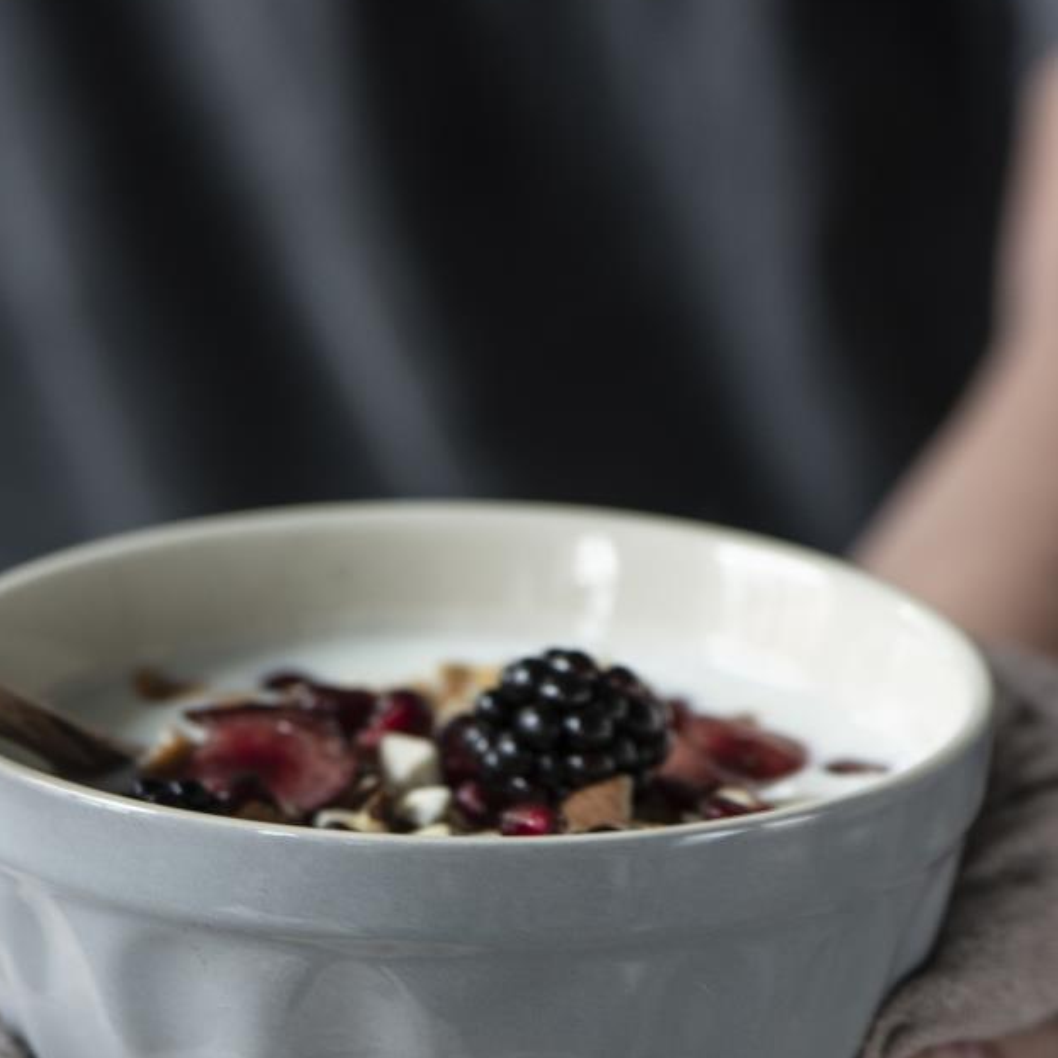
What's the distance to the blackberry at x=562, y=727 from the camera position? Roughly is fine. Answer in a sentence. Its depth is about 45 cm.
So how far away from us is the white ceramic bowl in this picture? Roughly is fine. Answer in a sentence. I'd estimate 41 cm.
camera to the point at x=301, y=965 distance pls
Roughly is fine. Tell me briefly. Close to 42 cm.
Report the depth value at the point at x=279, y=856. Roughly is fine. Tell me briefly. 41 cm from the camera.
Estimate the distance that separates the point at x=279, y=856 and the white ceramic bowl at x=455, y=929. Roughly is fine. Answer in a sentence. The distance is about 2 cm.
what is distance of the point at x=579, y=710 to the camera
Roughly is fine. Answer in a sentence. The point at x=579, y=710 sits about 45 cm away.
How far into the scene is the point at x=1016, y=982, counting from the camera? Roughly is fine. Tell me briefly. Close to 47 cm.
